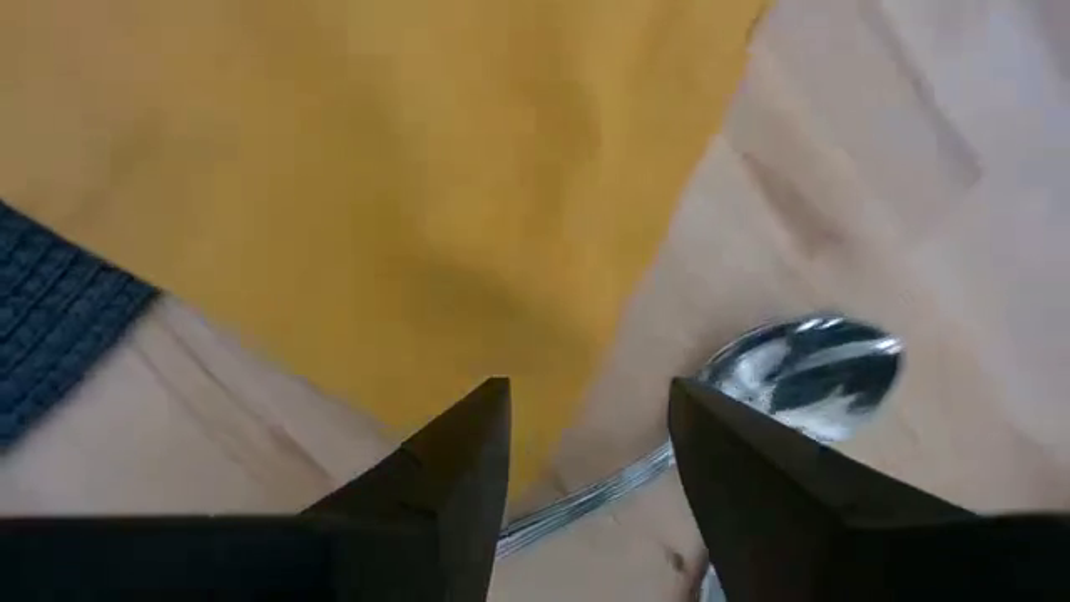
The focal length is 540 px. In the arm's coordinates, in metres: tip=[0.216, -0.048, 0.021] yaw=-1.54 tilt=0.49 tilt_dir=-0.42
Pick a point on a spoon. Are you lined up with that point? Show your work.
Spoon: pixel (808, 368)
Spot straight below the gripper: (550, 381)
Offset right in the picture ≈ 0.067 m
Offset up in the picture ≈ 0.004 m
Picture right, in the arm's axes = (cos(yaw), sin(yaw)) = (cos(-1.54), sin(-1.54)) = (0.031, -1.000)
Picture up, in the arm's axes = (-sin(yaw), cos(yaw)) = (1.000, 0.031)
Move = offset right * picture right + offset up * picture up = 0.067 * (0.031, -1.000) + 0.004 * (1.000, 0.031) = (0.006, -0.067) m
Goal = tip + move = (0.216, -0.048) + (0.006, -0.067) = (0.222, -0.115) m
Distance to move = sqrt(0.006^2 + (-0.067)^2) = 0.067 m
Lined up (within 0.02 m)? 0.067 >= 0.02, so no
